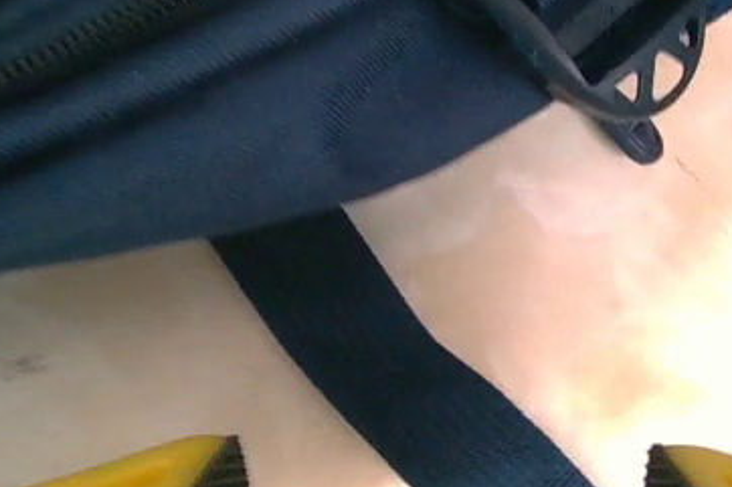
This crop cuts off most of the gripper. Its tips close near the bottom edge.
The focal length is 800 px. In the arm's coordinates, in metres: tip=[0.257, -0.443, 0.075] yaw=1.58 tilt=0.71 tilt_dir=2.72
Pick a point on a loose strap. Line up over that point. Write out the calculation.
Loose strap: pixel (393, 366)
Where the gripper would land: (342, 427)
Error right in the picture ~ 0.009 m
Error up in the picture ~ 0.011 m
Picture right, in the arm's axes = (cos(yaw), sin(yaw)) = (cos(1.58), sin(1.58)) = (-0.009, 1.000)
Picture up, in the arm's axes = (-sin(yaw), cos(yaw)) = (-1.000, -0.009)
Move = error right * picture right + error up * picture up = 0.009 * (-0.009, 1.000) + 0.011 * (-1.000, -0.009) = (-0.011, 0.009) m
New position = tip + move = (0.257, -0.443) + (-0.011, 0.009) = (0.246, -0.434) m
Distance to move = sqrt((-0.011)**2 + 0.009**2) = 0.014 m
Lined up before moving (within 0.02 m)? 0.014 < 0.02, so yes
